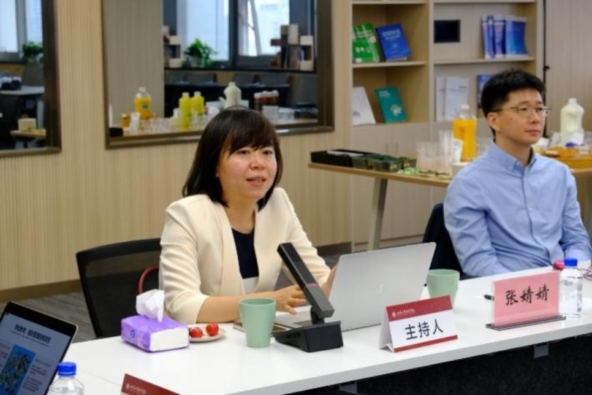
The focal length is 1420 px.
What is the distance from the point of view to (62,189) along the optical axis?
7.89 meters

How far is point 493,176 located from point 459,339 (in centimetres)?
172

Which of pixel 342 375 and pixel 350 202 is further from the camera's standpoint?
pixel 350 202

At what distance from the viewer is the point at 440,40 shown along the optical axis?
1022cm

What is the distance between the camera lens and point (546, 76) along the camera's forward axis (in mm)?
10868

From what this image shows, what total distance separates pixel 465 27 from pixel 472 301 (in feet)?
21.5

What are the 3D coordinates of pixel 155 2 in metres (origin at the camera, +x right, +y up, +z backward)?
(-0.84, 1.17, -8.52)

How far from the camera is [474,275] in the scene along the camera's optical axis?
4935 mm

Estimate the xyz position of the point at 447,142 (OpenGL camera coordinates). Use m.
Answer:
(0.79, 0.29, -7.37)

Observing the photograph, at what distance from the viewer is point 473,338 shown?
3.50 m

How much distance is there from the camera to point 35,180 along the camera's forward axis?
7.76 meters

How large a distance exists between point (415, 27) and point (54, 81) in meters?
3.00

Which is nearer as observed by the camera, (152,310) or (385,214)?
(152,310)

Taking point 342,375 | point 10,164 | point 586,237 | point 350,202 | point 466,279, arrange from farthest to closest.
point 350,202 → point 10,164 → point 586,237 → point 466,279 → point 342,375

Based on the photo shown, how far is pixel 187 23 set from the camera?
8635 millimetres

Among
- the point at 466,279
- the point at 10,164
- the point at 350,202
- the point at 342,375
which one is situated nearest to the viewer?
the point at 342,375

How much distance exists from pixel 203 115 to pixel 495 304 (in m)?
5.35

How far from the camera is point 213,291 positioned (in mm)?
4029

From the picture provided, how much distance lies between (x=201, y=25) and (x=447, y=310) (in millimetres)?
5497

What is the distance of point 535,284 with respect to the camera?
12.0ft

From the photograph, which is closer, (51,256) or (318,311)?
(318,311)

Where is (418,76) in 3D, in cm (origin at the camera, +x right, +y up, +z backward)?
(85, 84, -983)

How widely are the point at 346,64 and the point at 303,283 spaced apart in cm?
591
